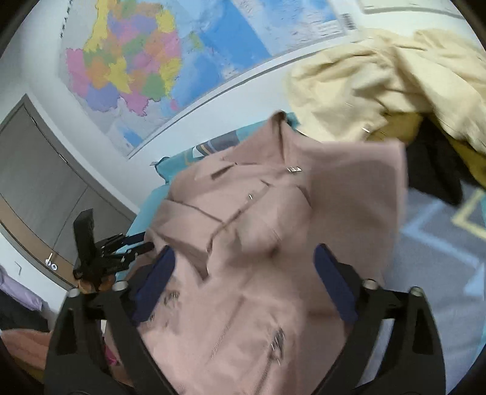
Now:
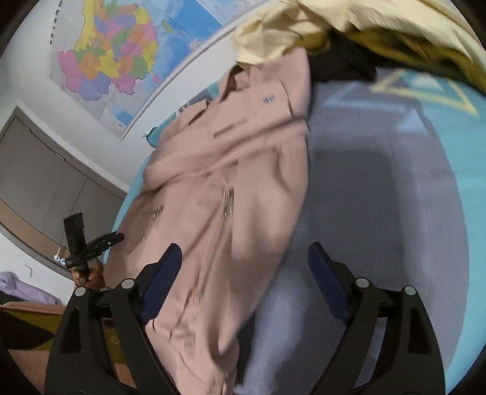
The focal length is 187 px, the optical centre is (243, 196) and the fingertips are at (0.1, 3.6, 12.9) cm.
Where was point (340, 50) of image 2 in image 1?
[433, 152]
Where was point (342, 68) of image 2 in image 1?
[428, 176]
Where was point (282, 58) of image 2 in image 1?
[365, 145]
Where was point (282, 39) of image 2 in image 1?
[367, 113]
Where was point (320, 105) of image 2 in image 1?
[398, 230]
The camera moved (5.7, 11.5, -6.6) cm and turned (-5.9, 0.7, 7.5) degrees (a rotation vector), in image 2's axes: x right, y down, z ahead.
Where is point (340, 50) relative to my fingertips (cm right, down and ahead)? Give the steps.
Same point in image 1: (433, 152)
Lens distortion: too large to triangulate
Depth by eye ≈ 16.6 cm
Right of the camera ≈ 12.8 cm
Down from the camera ≈ -19.2 cm
Offset = (right, down, depth) - fingertips = (12.8, -19.2, 16.6) - (0.1, 3.6, 12.9) = (12.7, -22.8, 3.7) cm
Between the fingers? no
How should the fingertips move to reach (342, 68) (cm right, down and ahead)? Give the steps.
Same point in image 1: (428, 176)
Lens distortion: too large to triangulate
Depth by eye ≈ 18.2 cm
Right of the camera ≈ 13.4 cm
Down from the camera ≈ -17.2 cm
Offset = (right, down, depth) - fingertips = (13.4, -17.2, 18.2) - (0.1, 3.6, 12.9) = (13.3, -20.8, 5.3) cm
Between the fingers? no
